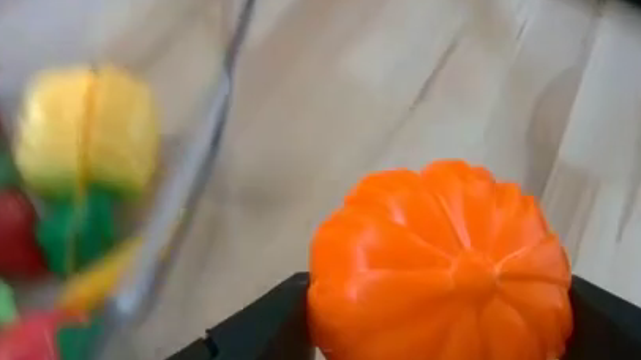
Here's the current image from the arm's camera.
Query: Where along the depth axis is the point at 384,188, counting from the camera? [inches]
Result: 3.7 inches
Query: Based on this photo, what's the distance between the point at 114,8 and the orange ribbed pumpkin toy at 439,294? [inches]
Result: 10.4 inches
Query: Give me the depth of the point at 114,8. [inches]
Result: 11.2 inches
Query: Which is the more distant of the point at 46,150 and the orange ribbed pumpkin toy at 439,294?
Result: The point at 46,150
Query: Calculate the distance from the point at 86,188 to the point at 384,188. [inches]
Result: 5.2 inches
